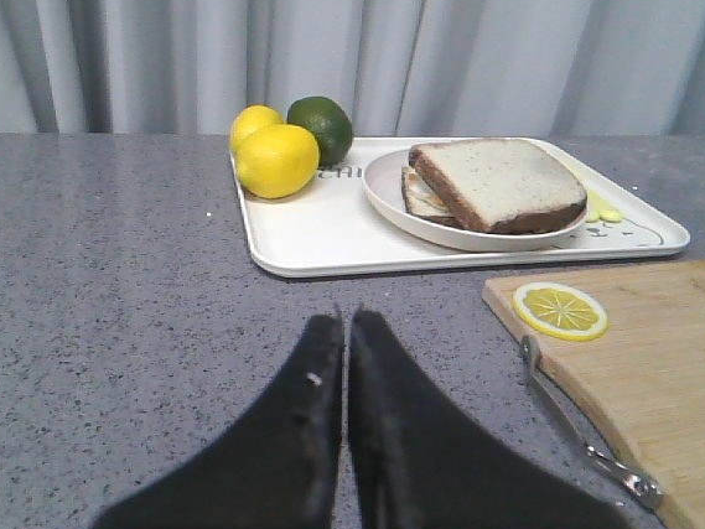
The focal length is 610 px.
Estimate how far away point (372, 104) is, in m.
0.727
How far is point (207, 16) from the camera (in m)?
0.644
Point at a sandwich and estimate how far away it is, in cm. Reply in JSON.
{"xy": [491, 186], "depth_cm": 49.3}
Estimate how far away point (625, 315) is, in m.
0.396
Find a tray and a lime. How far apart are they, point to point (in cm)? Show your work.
Tray: pixel (317, 233), depth ≈ 49.2 cm
Lime: pixel (320, 128), depth ≈ 58.3 cm
Difference across the image ≈ 9.8 cm
Depth difference = 58.3 - 49.2 = 9.1 cm
Straight-line distance = √(difference across the image² + depth difference²) = √(9.8² + 9.1²) = 13.4 cm
